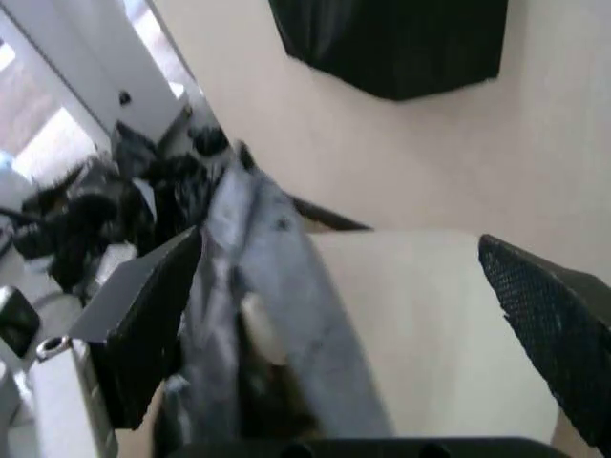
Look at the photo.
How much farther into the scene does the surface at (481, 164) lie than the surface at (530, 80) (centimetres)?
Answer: 10.7 cm
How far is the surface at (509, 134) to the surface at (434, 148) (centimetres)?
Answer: 10.3 cm
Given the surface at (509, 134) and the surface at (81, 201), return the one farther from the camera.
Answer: the surface at (81, 201)
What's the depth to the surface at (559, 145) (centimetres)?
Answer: 32.5 cm
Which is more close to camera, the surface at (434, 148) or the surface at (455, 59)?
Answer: the surface at (455, 59)
